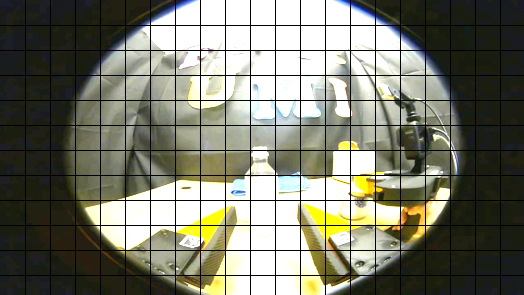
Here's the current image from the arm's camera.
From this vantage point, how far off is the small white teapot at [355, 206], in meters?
0.214
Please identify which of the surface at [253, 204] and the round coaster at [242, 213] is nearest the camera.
surface at [253, 204]
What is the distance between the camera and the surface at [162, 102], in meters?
0.644
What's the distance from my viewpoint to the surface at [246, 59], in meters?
0.674
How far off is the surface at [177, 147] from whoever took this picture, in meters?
0.643
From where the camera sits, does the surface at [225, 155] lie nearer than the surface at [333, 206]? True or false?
false
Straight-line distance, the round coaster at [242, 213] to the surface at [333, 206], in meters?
0.263
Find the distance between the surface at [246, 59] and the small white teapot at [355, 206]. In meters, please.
1.000
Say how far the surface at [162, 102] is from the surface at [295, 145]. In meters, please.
0.922
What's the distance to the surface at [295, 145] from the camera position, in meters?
0.659
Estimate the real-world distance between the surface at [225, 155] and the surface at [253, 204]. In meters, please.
0.476
